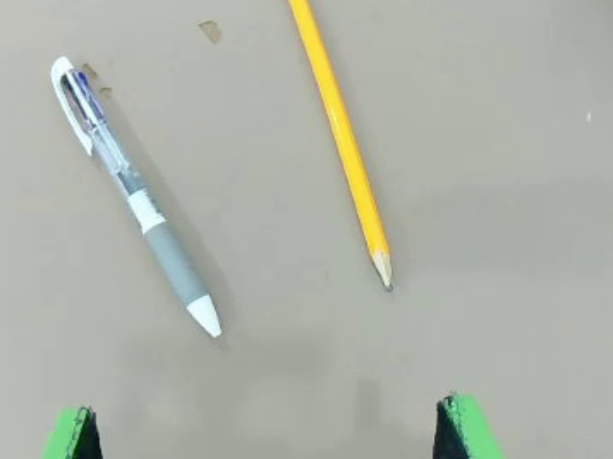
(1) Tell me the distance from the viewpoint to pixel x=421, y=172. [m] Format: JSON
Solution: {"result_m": 0.251}
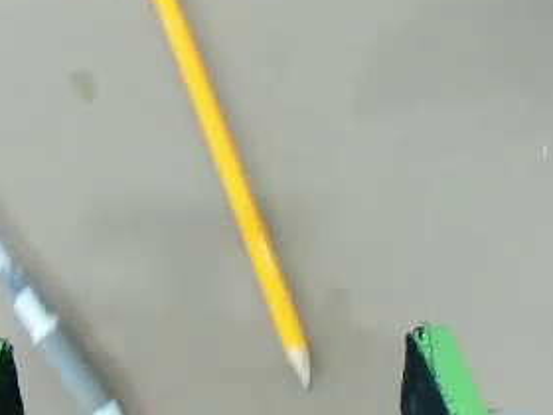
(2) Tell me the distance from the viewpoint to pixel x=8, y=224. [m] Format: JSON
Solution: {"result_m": 0.259}
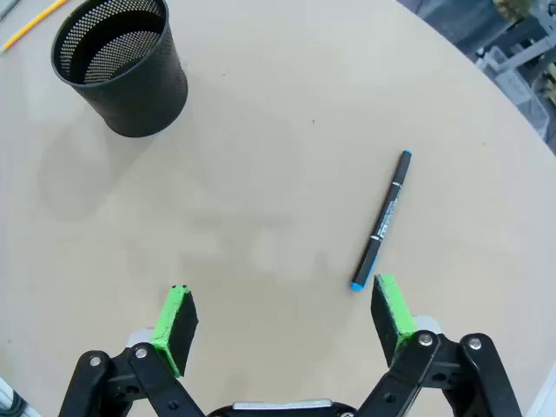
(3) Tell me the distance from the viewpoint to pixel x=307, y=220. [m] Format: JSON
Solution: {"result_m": 0.254}
